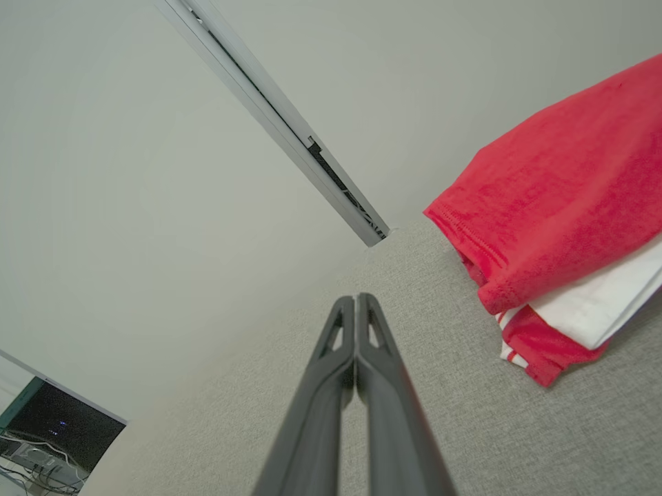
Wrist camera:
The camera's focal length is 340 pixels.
Prompt: Is pixel (569, 36) nearer to the point the photo was taken from than pixel (316, 374)? Yes or no?
Response: no

Prompt: Could you estimate how far pixel (203, 204) is from the camera? (in centimetres)
Response: 73.9 cm

Prompt: Please identify which of pixel (212, 105) and pixel (389, 370) is nearest the camera.
Response: pixel (389, 370)

Prompt: I'd like to know which is nearer the camera: pixel (515, 136) or pixel (636, 163).
Response: pixel (636, 163)

Prompt: Measure pixel (515, 136) to pixel (212, 105), straight line. (in centimetres)
Response: 57.6 cm

Prompt: Distance of pixel (636, 163) relative to pixel (316, 374)? (in centimetres)
Response: 19.4 cm

Prompt: Please give distance of pixel (569, 36) from pixel (203, 204). (in centimetres)
Response: 74.8 cm

